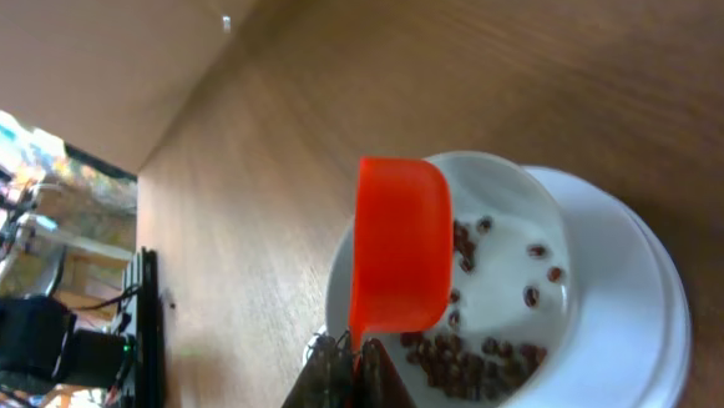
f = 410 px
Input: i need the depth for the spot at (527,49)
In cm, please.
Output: 30.1 centimetres.
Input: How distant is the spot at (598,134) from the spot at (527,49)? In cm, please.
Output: 9.8 centimetres.
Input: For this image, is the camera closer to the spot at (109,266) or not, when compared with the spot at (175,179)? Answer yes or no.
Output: No.
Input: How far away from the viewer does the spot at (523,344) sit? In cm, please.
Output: 17.4 centimetres.
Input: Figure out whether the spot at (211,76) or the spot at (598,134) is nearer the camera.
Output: The spot at (598,134).
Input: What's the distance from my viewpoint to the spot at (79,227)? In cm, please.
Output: 216.8 centimetres.
